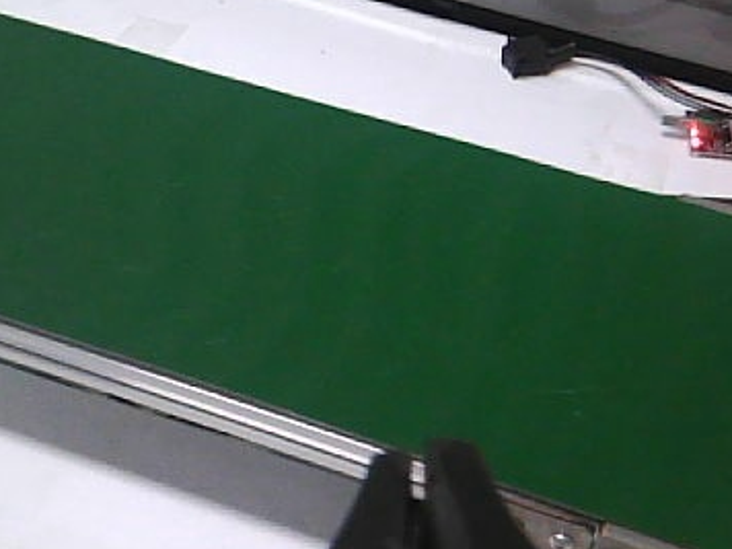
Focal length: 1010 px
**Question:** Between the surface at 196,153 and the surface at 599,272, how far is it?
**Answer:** Between the surface at 599,272 and the surface at 196,153, the distance is 16.3 centimeters.

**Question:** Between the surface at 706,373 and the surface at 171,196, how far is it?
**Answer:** Between the surface at 171,196 and the surface at 706,373, the distance is 20.3 centimeters.

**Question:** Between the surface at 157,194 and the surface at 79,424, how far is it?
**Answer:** Between the surface at 79,424 and the surface at 157,194, the distance is 9.4 centimeters.

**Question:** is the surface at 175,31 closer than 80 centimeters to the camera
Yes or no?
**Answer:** yes

